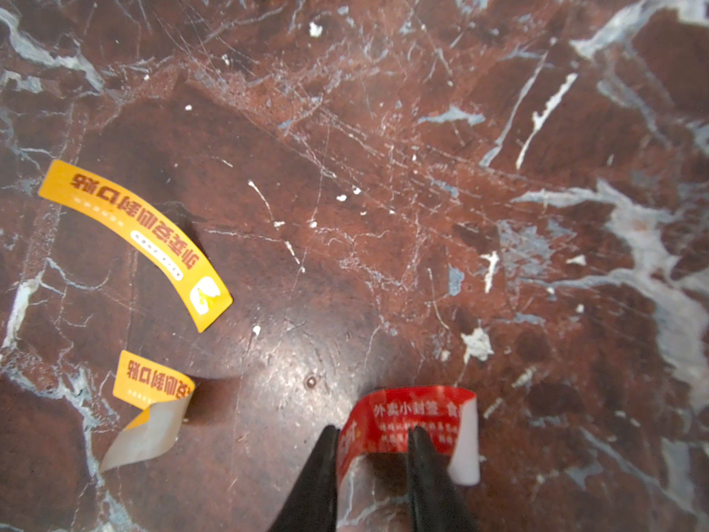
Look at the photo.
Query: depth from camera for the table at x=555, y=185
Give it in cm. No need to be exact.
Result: roughly 9 cm
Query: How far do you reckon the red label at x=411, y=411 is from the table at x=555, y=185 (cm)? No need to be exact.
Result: roughly 8 cm
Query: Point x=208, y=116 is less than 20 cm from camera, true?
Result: yep
